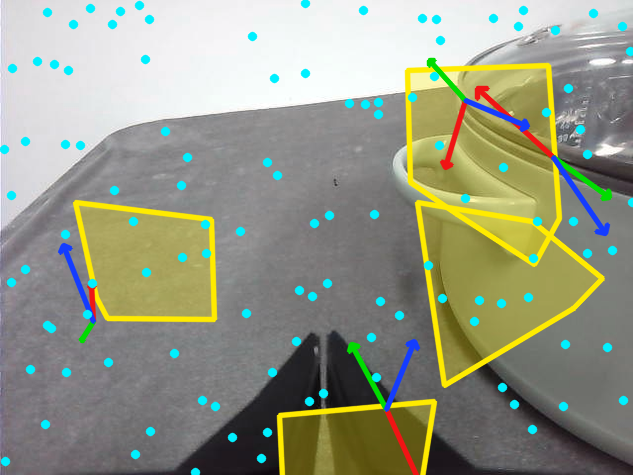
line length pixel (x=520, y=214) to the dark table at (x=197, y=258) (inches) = 11
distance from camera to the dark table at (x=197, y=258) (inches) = 15
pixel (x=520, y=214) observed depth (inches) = 7
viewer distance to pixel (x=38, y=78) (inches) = 28
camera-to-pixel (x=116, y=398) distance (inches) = 11
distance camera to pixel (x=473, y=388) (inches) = 10
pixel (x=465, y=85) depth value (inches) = 9
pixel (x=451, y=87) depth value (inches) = 28
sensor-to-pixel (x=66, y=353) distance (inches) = 12
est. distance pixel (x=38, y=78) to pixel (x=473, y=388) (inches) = 30
